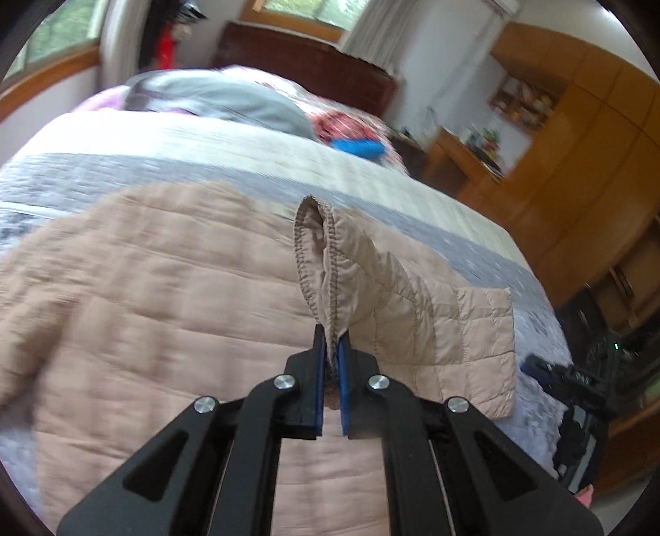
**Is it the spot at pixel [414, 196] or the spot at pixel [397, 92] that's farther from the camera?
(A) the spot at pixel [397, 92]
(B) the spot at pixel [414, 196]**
(A) the spot at pixel [397, 92]

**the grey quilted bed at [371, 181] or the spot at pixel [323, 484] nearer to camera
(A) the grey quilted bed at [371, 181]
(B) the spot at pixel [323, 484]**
(B) the spot at pixel [323, 484]

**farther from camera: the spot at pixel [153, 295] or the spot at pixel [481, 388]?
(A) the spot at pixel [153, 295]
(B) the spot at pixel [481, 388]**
(B) the spot at pixel [481, 388]

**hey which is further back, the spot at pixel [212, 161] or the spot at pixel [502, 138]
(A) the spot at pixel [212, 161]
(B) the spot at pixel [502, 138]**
(B) the spot at pixel [502, 138]

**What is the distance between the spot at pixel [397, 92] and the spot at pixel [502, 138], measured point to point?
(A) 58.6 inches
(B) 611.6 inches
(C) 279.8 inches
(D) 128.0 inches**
(A) 58.6 inches

